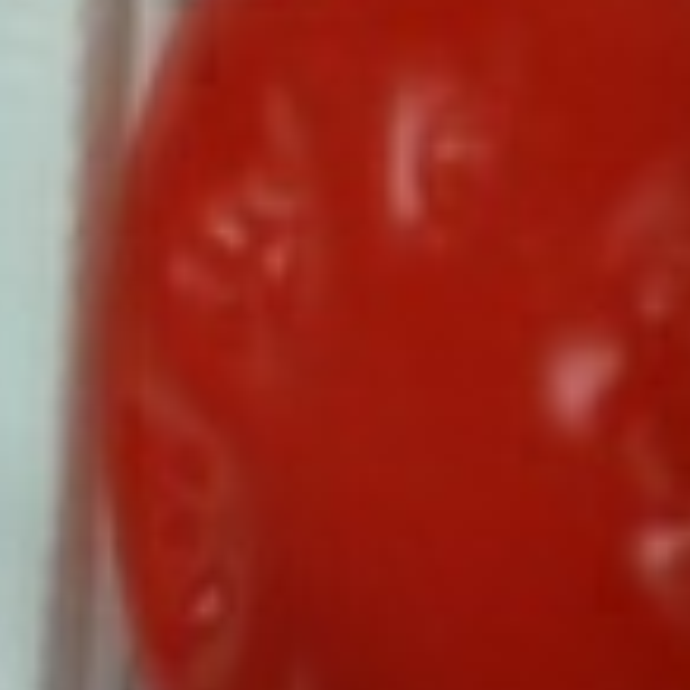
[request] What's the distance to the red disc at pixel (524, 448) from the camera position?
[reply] 58 millimetres
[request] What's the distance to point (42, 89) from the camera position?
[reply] 88 millimetres
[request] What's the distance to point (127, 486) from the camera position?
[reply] 89 millimetres
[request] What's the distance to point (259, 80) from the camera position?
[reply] 73 millimetres
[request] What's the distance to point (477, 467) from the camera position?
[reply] 61 millimetres
